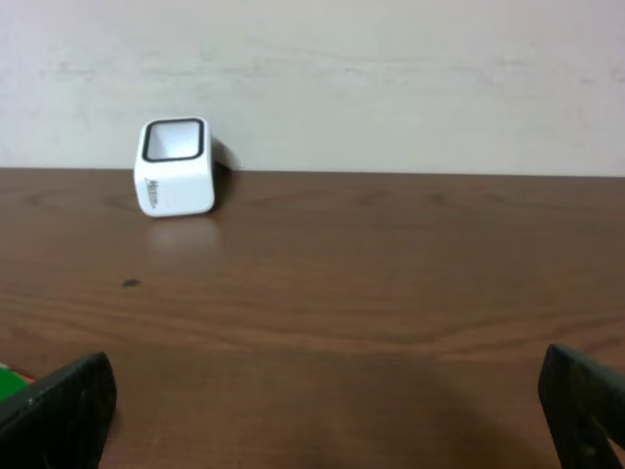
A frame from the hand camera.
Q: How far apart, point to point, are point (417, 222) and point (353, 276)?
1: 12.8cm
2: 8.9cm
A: 1: 12.8cm
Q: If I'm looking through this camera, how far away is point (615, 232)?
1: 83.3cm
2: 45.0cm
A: 2: 45.0cm
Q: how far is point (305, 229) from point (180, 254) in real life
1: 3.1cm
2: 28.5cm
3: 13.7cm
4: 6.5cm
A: 3: 13.7cm
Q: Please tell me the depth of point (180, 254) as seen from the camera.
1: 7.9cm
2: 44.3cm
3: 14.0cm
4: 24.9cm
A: 2: 44.3cm
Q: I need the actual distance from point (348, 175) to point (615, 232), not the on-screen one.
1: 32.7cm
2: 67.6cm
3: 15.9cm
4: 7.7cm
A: 1: 32.7cm
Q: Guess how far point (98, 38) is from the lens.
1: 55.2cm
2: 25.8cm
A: 1: 55.2cm
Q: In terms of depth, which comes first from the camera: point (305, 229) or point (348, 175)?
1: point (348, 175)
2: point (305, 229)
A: 2: point (305, 229)
